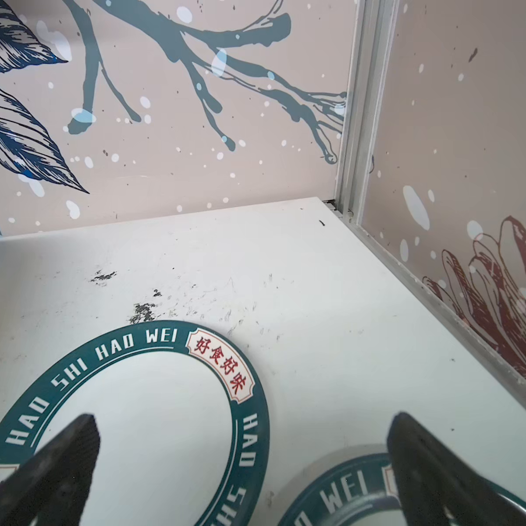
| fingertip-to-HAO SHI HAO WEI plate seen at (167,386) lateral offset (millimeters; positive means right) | -59 |
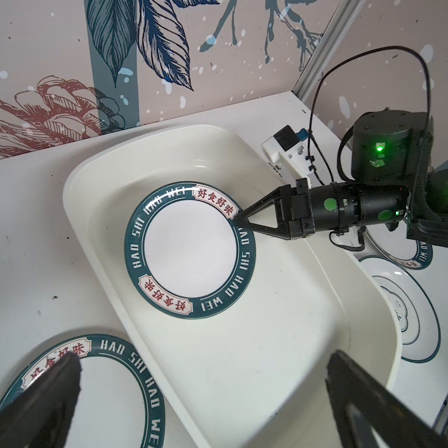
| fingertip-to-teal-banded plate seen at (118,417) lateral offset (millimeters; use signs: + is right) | -97 |
